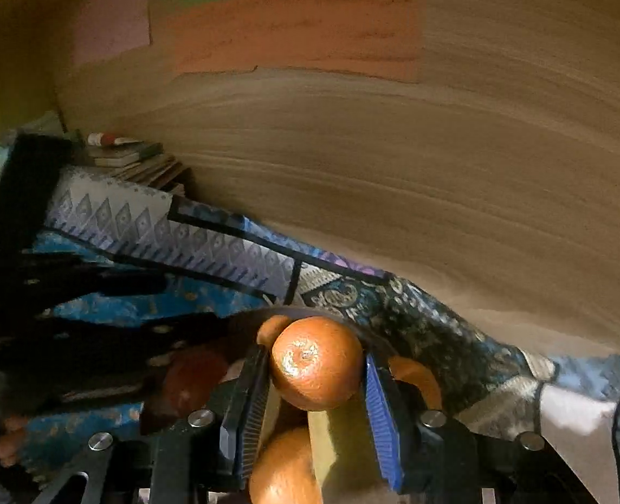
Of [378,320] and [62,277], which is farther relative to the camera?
[378,320]

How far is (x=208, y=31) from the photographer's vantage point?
8.65 inches

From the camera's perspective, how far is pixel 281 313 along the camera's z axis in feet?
0.89

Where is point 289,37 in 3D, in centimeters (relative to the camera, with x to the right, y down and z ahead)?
(-1.5, -15.2, 20.1)

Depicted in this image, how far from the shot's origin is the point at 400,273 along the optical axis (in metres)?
0.27

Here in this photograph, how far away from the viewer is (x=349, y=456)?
0.359ft

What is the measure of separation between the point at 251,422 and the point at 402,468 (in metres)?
0.04

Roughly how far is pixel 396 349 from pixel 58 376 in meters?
0.25

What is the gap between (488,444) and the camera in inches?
2.51

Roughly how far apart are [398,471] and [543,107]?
20.5cm

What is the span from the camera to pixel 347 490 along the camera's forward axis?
0.10m

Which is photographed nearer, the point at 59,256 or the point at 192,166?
the point at 59,256

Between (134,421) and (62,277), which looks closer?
(62,277)

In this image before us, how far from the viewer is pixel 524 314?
9.16 inches

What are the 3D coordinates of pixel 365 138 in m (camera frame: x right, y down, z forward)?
(0.038, -0.080, 0.223)

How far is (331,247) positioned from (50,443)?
29.4cm

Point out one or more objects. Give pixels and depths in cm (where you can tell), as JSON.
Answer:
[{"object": "patterned cloth", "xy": [458, 349], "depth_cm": 24.9}, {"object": "pink note", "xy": [111, 18]}, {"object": "orange note", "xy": [296, 32], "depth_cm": 19.7}, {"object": "yellow-green fruit", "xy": [338, 444], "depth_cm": 11.5}, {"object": "darker reddish fruit", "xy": [194, 376], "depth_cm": 18.9}]

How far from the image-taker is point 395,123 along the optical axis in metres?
0.21
